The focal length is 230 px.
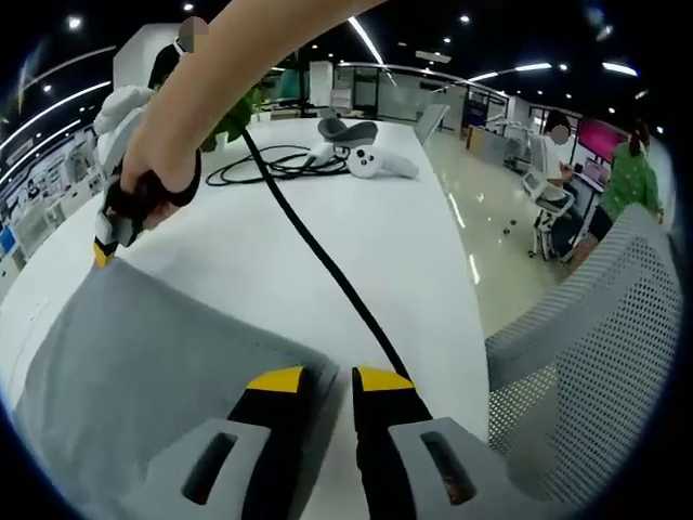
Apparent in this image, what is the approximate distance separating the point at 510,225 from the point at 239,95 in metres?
2.821

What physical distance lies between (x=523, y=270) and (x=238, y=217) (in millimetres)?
2112

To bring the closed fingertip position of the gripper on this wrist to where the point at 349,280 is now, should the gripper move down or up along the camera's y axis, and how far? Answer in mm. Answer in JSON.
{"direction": "up", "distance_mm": 36}

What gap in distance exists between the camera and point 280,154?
0.529m

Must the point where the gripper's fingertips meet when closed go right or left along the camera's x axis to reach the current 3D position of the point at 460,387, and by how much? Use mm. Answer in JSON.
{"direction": "right", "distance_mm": 86}

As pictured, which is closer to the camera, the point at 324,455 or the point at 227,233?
the point at 324,455

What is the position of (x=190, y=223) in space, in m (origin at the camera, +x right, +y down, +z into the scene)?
(-0.213, -0.057, 0.274)

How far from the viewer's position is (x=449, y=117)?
15.848 feet

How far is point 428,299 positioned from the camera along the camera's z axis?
0.188m

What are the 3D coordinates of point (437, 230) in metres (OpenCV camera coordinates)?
(0.126, -0.043, 0.274)

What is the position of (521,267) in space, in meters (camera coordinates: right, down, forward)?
(1.579, 0.029, 1.536)

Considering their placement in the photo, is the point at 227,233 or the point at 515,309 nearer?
the point at 227,233

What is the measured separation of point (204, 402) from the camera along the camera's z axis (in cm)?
10.9

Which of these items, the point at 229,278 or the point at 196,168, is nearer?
the point at 196,168

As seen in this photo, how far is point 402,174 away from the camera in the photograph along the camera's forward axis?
0.410 meters

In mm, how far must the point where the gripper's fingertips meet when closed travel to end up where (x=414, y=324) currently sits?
75

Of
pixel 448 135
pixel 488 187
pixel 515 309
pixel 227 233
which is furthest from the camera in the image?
pixel 448 135

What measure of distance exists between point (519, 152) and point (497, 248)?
4.421 m

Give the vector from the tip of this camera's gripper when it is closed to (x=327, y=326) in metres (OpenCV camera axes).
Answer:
(-0.006, -0.004, 0.041)

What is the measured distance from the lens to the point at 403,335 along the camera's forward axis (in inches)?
6.33

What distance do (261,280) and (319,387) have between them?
0.110 metres

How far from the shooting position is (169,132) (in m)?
0.089

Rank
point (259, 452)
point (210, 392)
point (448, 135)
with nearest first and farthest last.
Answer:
1. point (259, 452)
2. point (210, 392)
3. point (448, 135)

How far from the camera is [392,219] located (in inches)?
11.35

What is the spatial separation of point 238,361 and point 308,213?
204mm

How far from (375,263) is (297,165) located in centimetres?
33.6

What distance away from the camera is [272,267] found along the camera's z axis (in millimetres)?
212
